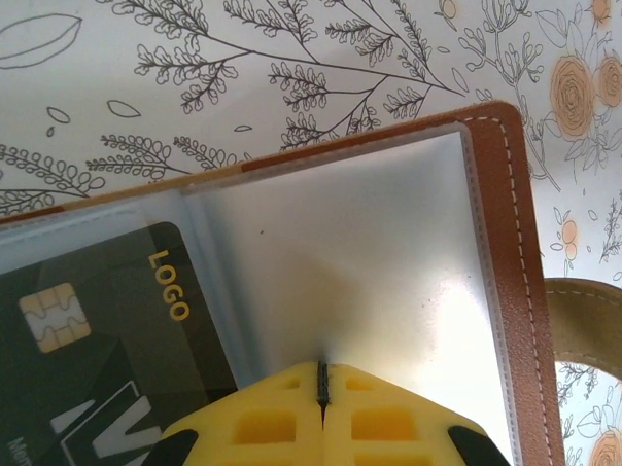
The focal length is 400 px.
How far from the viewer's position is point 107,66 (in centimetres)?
9.1

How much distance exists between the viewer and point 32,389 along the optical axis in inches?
2.76

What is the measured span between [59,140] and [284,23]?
0.220 feet

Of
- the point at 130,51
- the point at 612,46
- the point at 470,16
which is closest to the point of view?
the point at 130,51

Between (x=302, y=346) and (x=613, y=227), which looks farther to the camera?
(x=613, y=227)

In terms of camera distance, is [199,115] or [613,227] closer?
[199,115]

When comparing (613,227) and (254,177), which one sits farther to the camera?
(613,227)

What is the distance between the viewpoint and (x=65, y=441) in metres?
0.073

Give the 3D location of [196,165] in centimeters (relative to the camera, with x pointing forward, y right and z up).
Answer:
(10.2, -2.9, 1.7)

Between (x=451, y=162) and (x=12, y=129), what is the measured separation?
3.56 inches

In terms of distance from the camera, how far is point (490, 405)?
0.315ft

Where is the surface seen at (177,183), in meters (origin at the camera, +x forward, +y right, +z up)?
(0.090, -0.030, 0.011)

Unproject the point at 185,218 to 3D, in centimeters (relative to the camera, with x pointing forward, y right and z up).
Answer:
(8.5, -2.6, 0.3)

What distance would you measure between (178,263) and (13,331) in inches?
1.18

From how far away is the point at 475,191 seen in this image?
0.270ft

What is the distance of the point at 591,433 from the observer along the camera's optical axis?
210 millimetres

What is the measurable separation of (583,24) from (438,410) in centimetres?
21.5

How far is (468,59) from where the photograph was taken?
153 mm

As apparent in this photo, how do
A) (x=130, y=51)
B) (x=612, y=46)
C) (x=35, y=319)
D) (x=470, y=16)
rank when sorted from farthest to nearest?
(x=612, y=46)
(x=470, y=16)
(x=130, y=51)
(x=35, y=319)

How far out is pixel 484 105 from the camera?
0.078 meters

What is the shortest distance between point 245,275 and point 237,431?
31 mm

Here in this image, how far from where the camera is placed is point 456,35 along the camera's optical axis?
14.9cm

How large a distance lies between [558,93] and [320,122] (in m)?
0.134
